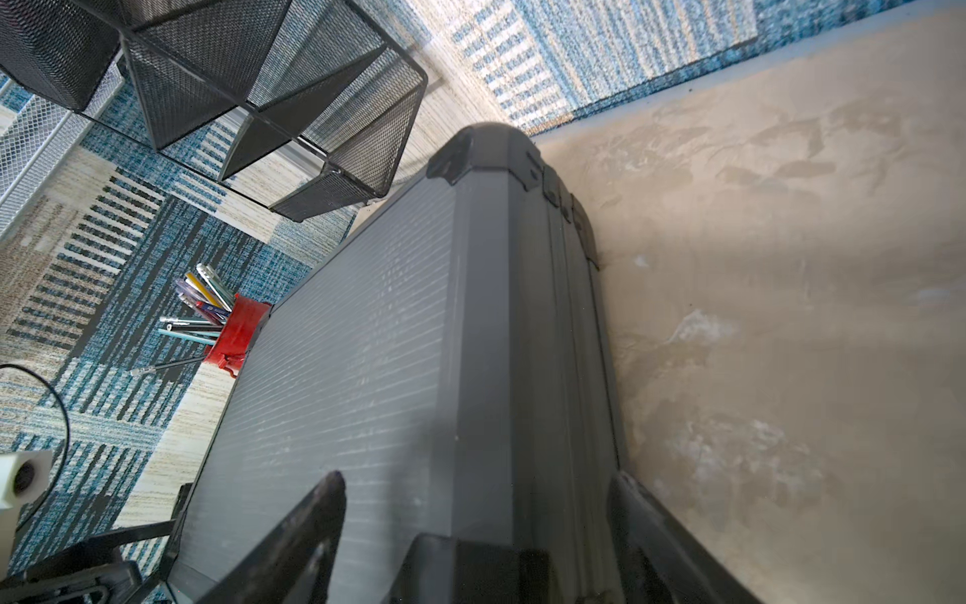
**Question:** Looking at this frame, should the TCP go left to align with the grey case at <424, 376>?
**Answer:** Yes

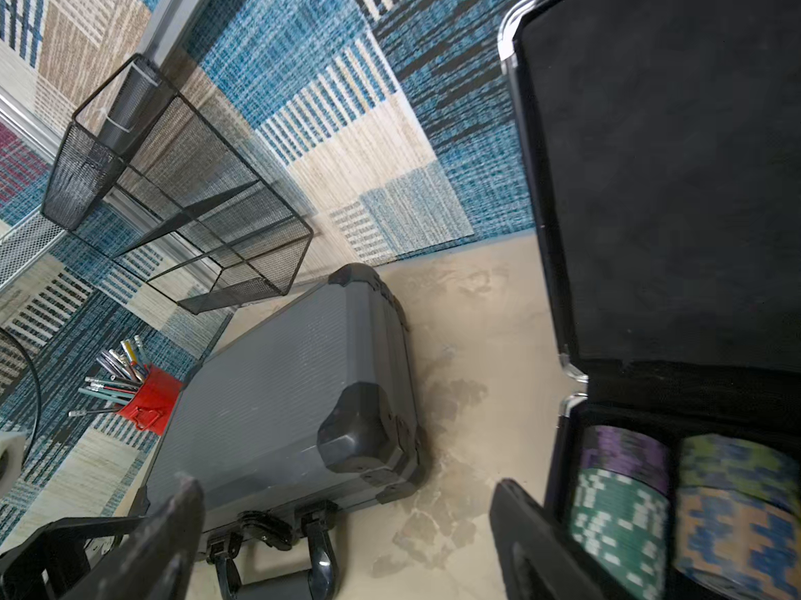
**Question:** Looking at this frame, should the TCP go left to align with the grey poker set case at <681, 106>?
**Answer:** No

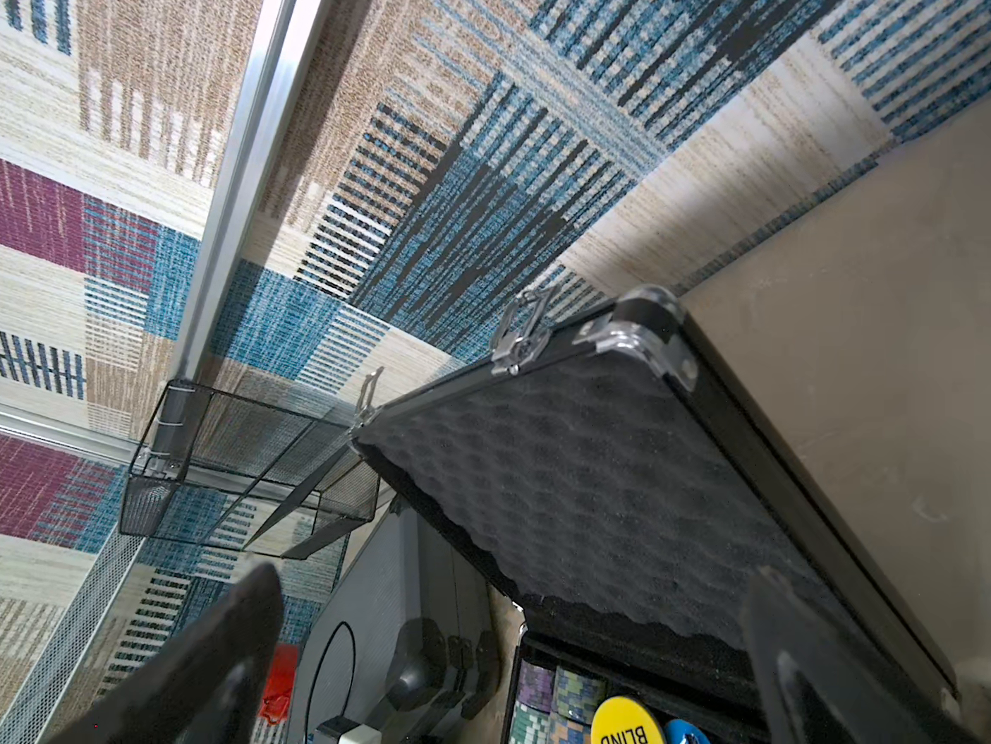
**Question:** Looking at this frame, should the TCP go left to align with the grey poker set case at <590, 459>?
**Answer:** No

